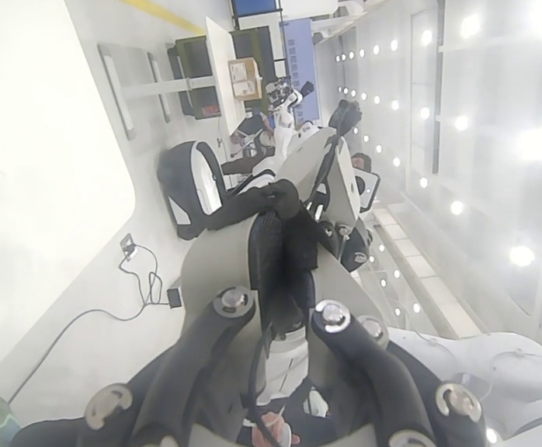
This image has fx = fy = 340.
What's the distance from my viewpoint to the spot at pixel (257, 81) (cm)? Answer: 225.9
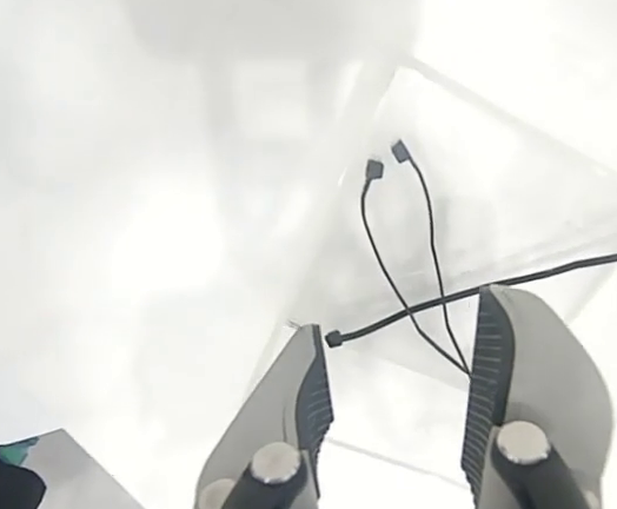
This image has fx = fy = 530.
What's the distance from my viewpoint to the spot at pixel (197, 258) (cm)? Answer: 16.9
